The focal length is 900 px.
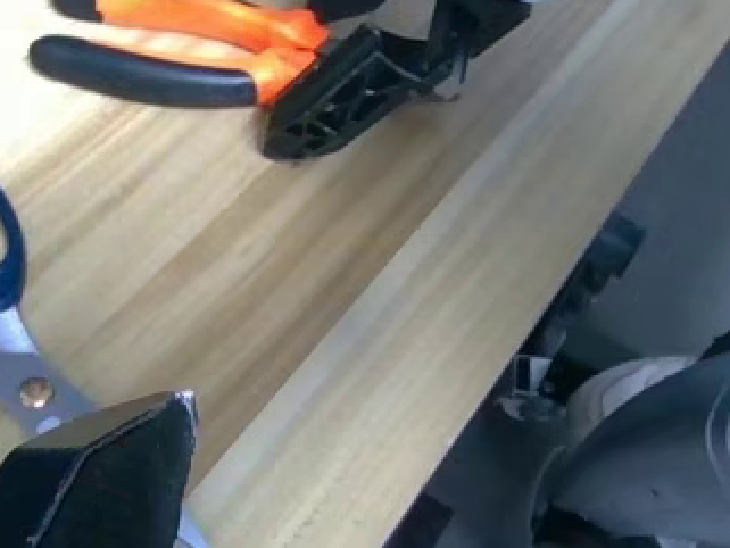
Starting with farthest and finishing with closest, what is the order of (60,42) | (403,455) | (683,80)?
(683,80)
(60,42)
(403,455)

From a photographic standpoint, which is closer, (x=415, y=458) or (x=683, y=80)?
(x=415, y=458)

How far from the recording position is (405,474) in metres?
0.269

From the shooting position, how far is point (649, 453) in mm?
449

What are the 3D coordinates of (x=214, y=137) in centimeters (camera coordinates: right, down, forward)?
(-5.5, -5.0, 33.5)

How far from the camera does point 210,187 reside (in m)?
0.321

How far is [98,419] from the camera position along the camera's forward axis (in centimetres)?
8.8

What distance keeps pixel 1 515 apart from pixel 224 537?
0.622 feet

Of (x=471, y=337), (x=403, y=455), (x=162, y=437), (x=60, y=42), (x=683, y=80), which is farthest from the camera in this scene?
(x=683, y=80)

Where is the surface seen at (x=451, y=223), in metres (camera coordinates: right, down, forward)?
(0.031, -0.018, 0.327)

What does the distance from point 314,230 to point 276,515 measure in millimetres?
105

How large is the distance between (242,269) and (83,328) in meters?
0.054

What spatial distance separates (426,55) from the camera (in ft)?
0.953

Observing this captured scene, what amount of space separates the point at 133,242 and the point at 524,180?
0.146 metres

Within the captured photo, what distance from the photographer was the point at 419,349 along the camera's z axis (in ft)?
0.969

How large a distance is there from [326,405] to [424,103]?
0.460 feet

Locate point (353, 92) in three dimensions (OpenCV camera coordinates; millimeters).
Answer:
(-4, -59, 299)

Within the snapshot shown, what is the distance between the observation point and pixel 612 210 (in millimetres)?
342

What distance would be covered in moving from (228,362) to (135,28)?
15.2cm

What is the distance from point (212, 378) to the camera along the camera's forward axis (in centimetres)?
27.8

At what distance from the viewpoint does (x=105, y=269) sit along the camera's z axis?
29.5 centimetres

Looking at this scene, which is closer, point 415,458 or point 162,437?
point 162,437

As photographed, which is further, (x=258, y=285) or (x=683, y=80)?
(x=683, y=80)
